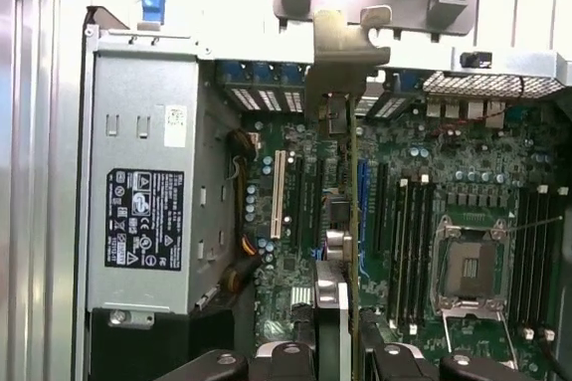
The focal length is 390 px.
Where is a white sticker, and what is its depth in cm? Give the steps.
Location: (175, 125)
Endpoints: (175, 104), (175, 147)
Apparent size = 147 - 104 = 43 px
Actual size ≈ 2.7 cm
Depth = focal length * actual size / apparent size = 390 * 2.7 / 43 = 24.5 cm
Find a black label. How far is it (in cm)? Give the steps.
Location: (143, 219)
Endpoints: (142, 269), (145, 170)
Apparent size = sqrt((145 - 142)^2 + (269 - 170)^2) = 99 px
Actual size ≈ 6.4 cm
Depth = focal length * actual size / apparent size = 390 * 6.4 / 99 = 25.2 cm
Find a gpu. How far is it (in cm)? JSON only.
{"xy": [333, 321], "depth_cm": 13.0}
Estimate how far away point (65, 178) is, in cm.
41.5
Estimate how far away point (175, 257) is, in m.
0.253
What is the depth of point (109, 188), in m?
0.250
